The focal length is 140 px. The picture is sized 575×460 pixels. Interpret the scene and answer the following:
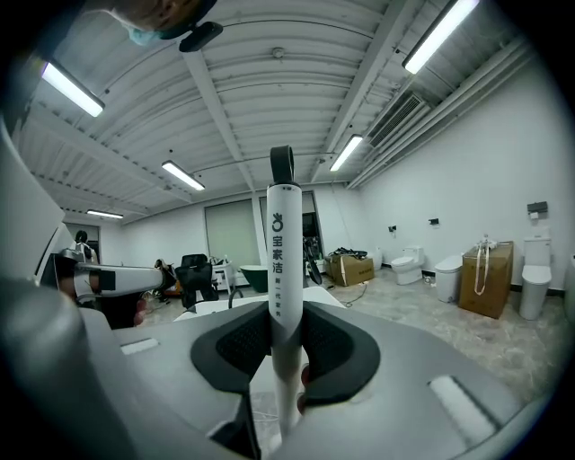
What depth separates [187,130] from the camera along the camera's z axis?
52.02 inches

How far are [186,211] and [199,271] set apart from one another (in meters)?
2.875

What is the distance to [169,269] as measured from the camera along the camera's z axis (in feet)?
9.298

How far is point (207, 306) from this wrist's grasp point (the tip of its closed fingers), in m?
1.574

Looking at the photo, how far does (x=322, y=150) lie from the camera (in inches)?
92.08

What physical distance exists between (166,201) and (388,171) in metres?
5.878

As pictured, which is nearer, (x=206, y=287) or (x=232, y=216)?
(x=206, y=287)

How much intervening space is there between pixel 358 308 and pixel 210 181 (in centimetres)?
379.0

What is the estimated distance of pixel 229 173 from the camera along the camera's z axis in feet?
8.993

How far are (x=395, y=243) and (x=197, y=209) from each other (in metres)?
5.357

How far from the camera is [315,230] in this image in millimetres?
3836

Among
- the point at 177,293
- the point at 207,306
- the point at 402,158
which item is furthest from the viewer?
the point at 177,293

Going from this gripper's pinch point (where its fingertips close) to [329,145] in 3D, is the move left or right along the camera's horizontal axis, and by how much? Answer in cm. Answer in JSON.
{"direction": "right", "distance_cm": 72.6}

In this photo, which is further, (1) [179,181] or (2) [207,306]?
(1) [179,181]

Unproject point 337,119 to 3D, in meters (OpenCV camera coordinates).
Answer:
(0.724, -1.653, 1.566)

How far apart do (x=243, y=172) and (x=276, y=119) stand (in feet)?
4.227

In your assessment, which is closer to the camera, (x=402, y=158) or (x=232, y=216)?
(x=402, y=158)

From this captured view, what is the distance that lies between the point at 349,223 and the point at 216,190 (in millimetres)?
3816

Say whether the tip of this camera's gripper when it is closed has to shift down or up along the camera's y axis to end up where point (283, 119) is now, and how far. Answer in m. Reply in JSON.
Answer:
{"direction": "up", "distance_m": 1.648}

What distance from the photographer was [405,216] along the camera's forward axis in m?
2.280

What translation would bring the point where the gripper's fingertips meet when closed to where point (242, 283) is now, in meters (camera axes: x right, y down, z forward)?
(-1.235, 1.350, 3.330)

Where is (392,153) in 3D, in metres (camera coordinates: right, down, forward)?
(1.963, -1.484, 1.947)

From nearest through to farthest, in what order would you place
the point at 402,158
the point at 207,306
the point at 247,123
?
the point at 207,306 < the point at 247,123 < the point at 402,158

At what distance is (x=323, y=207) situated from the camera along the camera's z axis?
3.739 metres

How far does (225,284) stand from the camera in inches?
117.12

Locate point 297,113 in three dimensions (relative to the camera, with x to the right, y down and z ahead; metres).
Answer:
(0.139, -1.639, 1.511)

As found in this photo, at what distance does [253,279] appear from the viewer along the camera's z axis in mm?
2875
